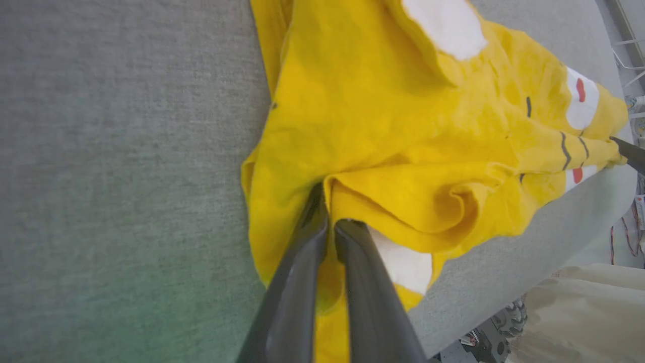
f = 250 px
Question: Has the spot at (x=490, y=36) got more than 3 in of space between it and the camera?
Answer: yes

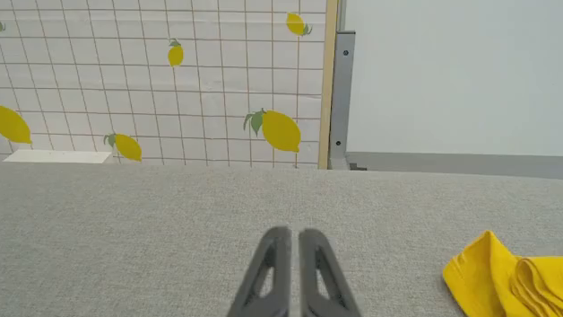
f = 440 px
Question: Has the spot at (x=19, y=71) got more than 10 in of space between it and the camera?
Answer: yes

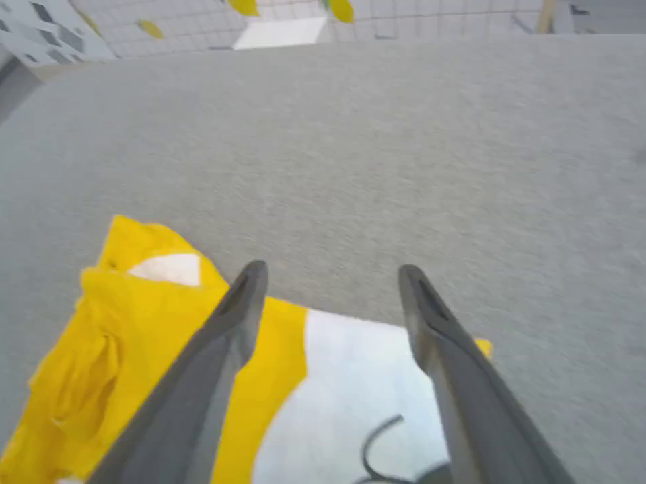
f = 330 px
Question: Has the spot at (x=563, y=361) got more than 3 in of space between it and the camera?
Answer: yes

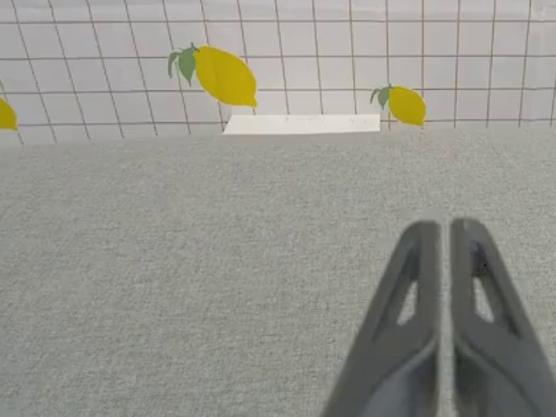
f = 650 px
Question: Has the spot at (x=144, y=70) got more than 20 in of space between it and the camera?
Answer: yes

